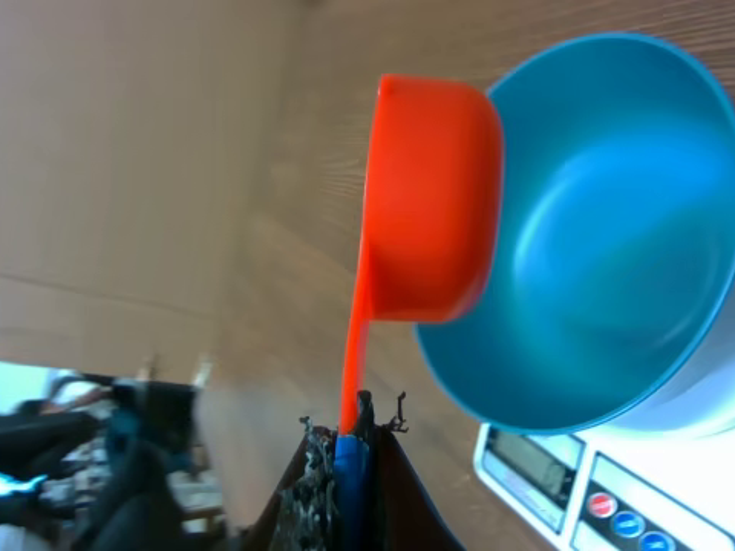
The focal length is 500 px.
Prompt: how far ahead of the gripper tips is the small white scale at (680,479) along its axis
Reply in plain English.
Response: Approx. 87 mm.

Prompt: how far ahead along the gripper direction is the red-orange scoop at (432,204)
Reply in plain English.
Response: Roughly 27 mm.

Prompt: How much approach distance remains between the fingertips and the blue bowl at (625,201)? Reply in plain English.
Response: About 164 mm.

Prompt: left or right for the red-orange scoop
Reply in plain English.
Response: Right, I think.

